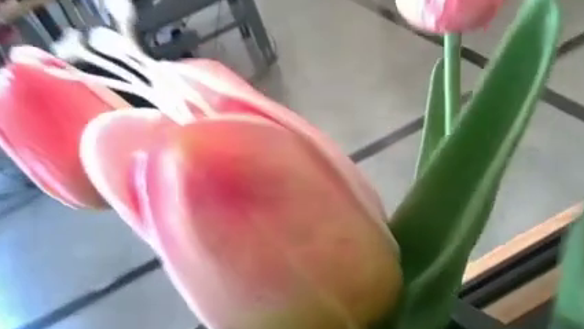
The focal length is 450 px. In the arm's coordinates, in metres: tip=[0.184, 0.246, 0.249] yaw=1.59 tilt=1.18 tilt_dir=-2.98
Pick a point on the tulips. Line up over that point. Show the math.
Tulips: pixel (241, 242)
Spot straight below the gripper: (352, 310)
Gap right in the picture ≈ -0.006 m
Gap up in the picture ≈ -0.019 m, ignoring height (the point only appears above the landing spot because of the viewpoint)
Picture right, in the arm's axes = (cos(yaw), sin(yaw)) = (cos(1.59), sin(1.59)) = (-0.019, 1.000)
Picture up, in the arm's axes = (-sin(yaw), cos(yaw)) = (-1.000, -0.019)
Move = gap right · picture right + gap up · picture up = -0.006 · (-0.019, 1.000) + (-0.019) · (-1.000, -0.019) = (0.019, -0.006) m
Target = tip + move = (0.184, 0.246) + (0.019, -0.006) = (0.203, 0.240) m
Distance to move = √(0.019² + (-0.006)²) = 0.01992 m
Lined up before moving (within 0.02 m)? 0.01992 < 0.02, so yes
